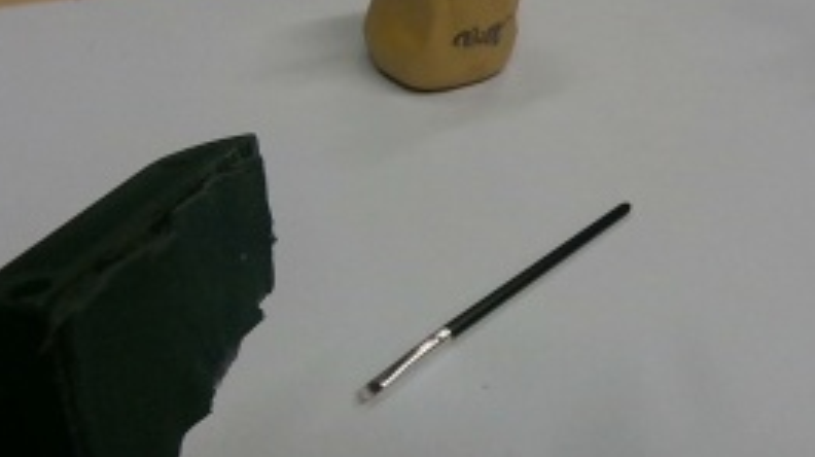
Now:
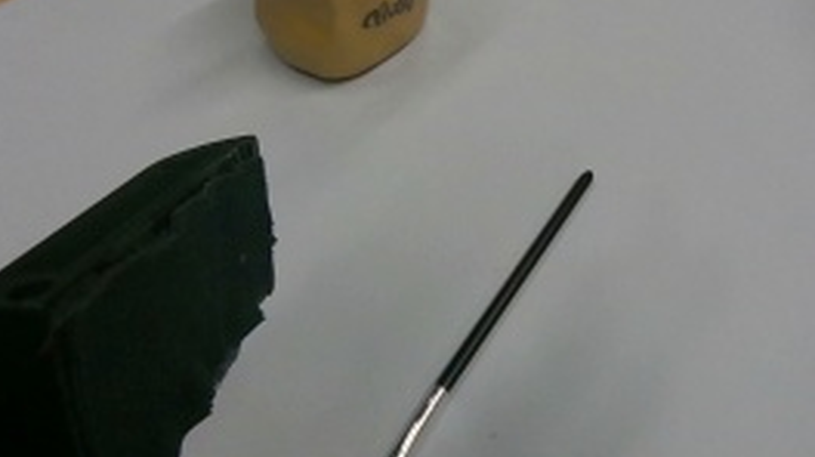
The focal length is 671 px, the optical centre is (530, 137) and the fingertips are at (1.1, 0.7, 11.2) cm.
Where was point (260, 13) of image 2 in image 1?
[368, 24]
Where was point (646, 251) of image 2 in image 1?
[668, 276]
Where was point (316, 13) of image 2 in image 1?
[417, 19]
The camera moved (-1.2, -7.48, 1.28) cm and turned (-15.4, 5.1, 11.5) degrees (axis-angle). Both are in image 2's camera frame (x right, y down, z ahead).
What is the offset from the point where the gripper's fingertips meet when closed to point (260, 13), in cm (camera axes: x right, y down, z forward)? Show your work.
Match in image 1: (368, 24)
Lens distortion: small
Corrected for the turn = (368, 24) rotated by (15.4, -5.1, -11.5) degrees = (246, -134)
Parallax in y = -134 - 13 = -147 px
Pixels from centre = -134 - 137 = -271 px
Depth = (focal length * move down - pixels from centre * move ahead) / parallax = (671 * (-7.48) - (-271) * 1.28) / (-147) = (-5019.08 - (-346.88)) / (-147) = -4672.2 / (-147) = 31.8 cm
Right of the camera = (x - centre x) * depth / focal length = (260 - 530) * 31.8 / 671 = -12.8 cm
Down from the camera = (y - centre y) * depth / focal length = (13 - 137) * 31.8 / 671 = -5.9 cm
Offset = (right, down, depth) - fingertips = (-12.8, -5.9, 31.8) - (1.1, 0.7, 11.2) = (-13.9, -6.6, 20.6) cm
Is that point where the fingertips would close? no
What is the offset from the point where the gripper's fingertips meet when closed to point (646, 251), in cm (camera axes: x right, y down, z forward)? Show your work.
Match in image 1: (668, 276)
Lens distortion: small
Corrected for the turn = (668, 276) rotated by (15.4, -5.1, -11.5) degrees = (612, 71)
Parallax in y = 71 - 251 = -180 px
Pixels from centre = 71 - 137 = -66 px
Depth = (focal length * move down - pixels from centre * move ahead) / parallax = (671 * (-7.48) - (-66) * 1.28) / (-180) = (-5019.08 - (-84.48)) / (-180) = -4934.6 / (-180) = 27.4 cm
Right of the camera = (x - centre x) * depth / focal length = (646 - 530) * 27.4 / 671 = 4.7 cm
Down from the camera = (y - centre y) * depth / focal length = (251 - 137) * 27.4 / 671 = 4.7 cm
Offset = (right, down, depth) - fingertips = (4.7, 4.7, 27.4) - (1.1, 0.7, 11.2) = (3.6, 4.0, 16.2) cm
Is that point where the fingertips would close? no
